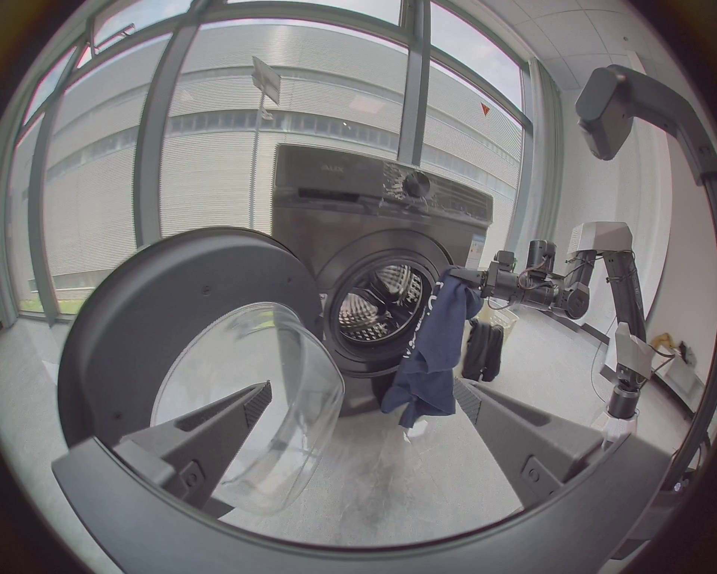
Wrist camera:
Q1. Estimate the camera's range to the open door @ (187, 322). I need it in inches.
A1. ~5.1 in

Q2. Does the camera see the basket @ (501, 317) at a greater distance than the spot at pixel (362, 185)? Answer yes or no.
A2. Yes

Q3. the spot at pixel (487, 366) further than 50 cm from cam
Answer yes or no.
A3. Yes

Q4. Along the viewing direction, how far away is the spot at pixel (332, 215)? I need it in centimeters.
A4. ~37.0 cm

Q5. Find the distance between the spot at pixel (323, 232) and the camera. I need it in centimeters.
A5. ~37.9 cm

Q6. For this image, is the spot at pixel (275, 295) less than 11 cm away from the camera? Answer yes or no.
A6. No

